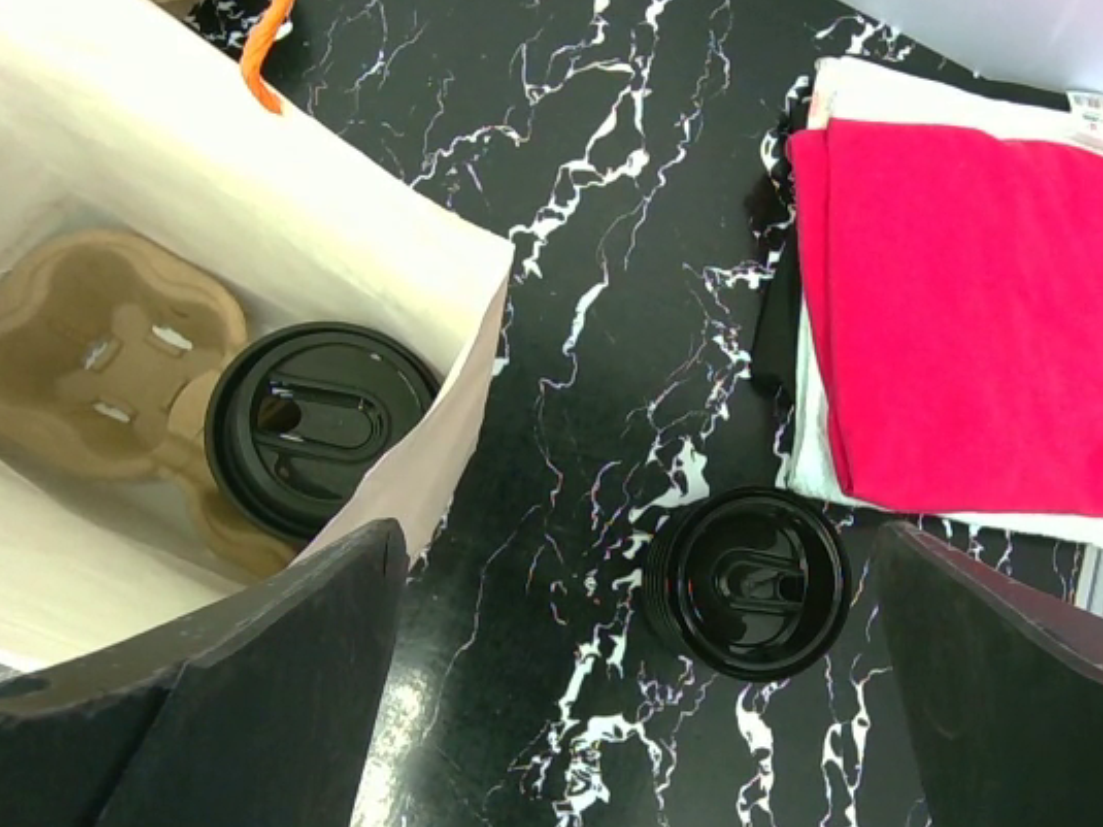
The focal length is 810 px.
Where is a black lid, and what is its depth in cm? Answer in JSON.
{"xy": [312, 405], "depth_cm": 29.6}
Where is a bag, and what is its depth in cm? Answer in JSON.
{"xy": [118, 122], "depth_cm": 23.3}
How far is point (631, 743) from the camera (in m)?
0.42
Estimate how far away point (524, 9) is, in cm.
49.1
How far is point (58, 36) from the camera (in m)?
0.20
